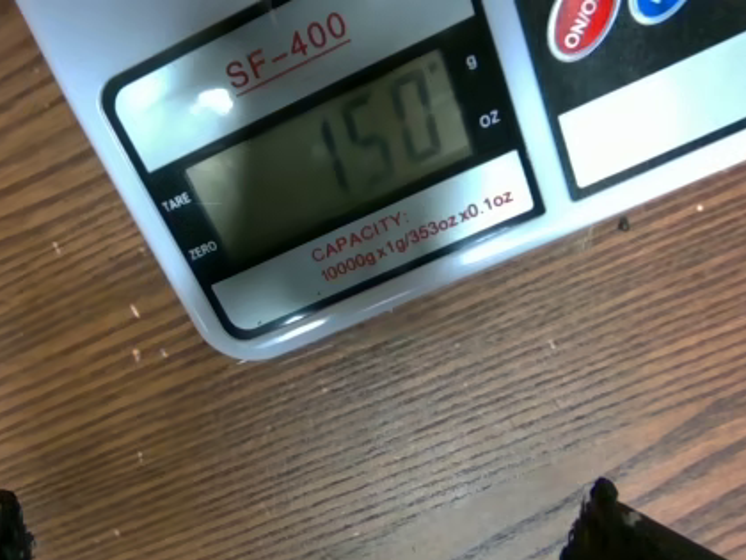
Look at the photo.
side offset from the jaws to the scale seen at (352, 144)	0.9 cm to the right
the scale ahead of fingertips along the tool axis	4.1 cm
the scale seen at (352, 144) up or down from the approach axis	up
